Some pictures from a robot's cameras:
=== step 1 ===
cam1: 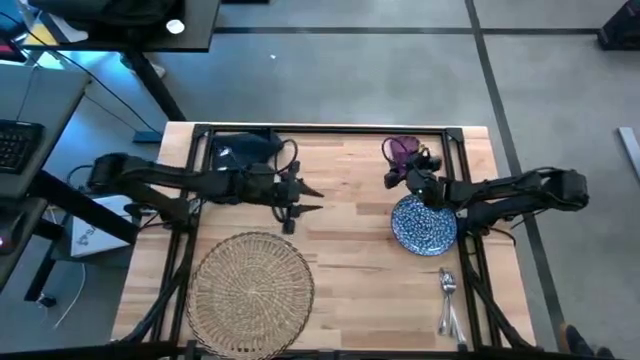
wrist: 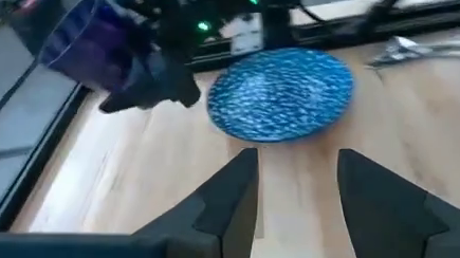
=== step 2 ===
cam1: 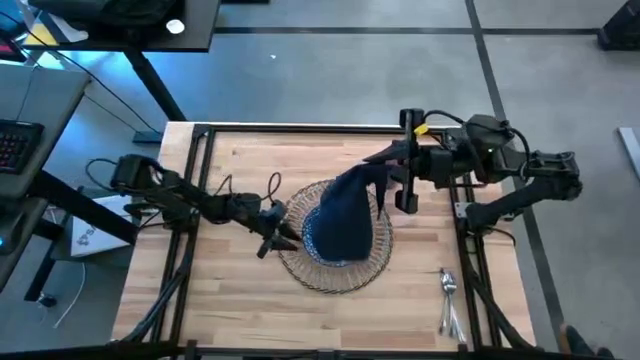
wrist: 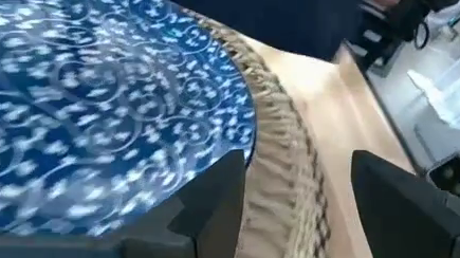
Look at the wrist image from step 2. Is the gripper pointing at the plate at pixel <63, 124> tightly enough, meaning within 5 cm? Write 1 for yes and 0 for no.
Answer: 0
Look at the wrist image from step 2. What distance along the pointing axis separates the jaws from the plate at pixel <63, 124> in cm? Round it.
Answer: The plate at pixel <63, 124>: 6 cm.
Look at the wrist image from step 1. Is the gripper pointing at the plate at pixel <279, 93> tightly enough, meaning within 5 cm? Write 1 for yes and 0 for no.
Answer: 0
